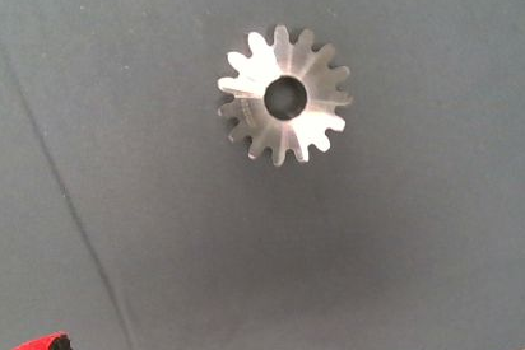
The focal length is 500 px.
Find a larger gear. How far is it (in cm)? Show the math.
Pixel: (286, 93)
Opposite edges: (281, 25), (287, 151)
Apparent span = √((287 - 281)² + (151 - 25)²) = 126 px
Real span ≈ 4.6 cm
Depth = focal length × real span / apparent span = 500 × 4.6 / 126 = 18.3 cm
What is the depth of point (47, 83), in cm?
20.6
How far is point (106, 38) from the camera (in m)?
0.202
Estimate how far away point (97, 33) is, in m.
0.201
